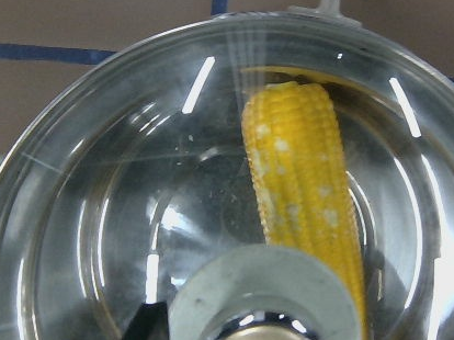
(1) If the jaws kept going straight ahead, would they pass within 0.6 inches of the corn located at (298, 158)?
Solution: no
